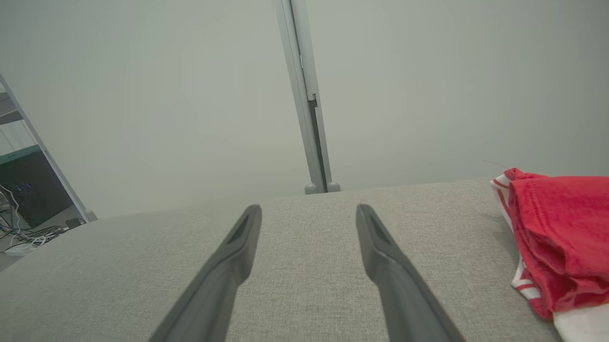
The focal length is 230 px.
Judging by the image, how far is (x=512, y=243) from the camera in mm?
226

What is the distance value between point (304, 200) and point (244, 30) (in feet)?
1.579

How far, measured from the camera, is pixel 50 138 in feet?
2.744

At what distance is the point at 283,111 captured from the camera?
0.661 metres

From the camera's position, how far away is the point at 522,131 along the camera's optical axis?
57.4 centimetres

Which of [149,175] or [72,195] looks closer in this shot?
[149,175]

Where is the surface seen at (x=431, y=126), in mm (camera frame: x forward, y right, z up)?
(610, 336, 166)

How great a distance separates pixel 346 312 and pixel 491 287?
0.122 metres

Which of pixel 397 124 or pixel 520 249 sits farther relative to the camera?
pixel 397 124

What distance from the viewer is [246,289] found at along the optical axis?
0.231 meters

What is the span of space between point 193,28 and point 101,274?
0.612m

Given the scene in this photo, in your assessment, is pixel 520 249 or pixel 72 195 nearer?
pixel 520 249

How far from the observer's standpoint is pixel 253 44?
1.960ft

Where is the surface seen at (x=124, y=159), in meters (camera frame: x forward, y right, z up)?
(0.824, -0.634, 0.108)

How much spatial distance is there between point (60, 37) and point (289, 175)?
80.7cm

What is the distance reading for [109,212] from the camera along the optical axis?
95.8 centimetres

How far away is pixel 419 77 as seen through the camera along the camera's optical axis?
1.854 ft
